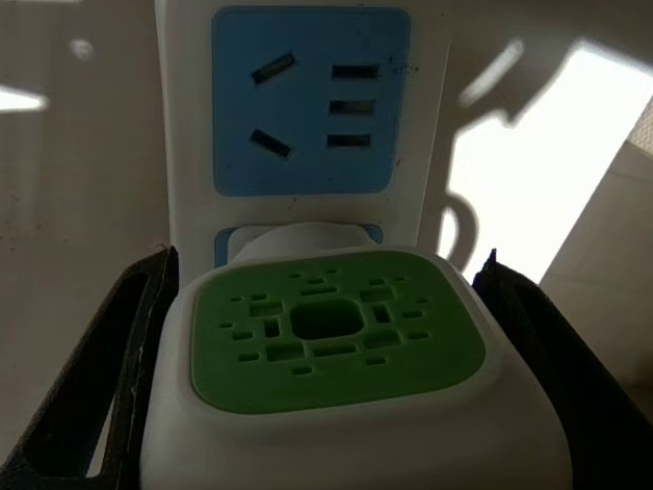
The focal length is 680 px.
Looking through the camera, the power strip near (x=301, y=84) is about 11.6 centimeters away.
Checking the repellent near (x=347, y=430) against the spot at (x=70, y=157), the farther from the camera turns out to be the spot at (x=70, y=157).
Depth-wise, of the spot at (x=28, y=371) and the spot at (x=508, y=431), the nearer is the spot at (x=508, y=431).
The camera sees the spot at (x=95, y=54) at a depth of 13.5 centimeters.
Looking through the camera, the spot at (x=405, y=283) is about 8.9 centimeters away.
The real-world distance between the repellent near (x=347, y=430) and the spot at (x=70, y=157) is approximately 10.2 centimeters.
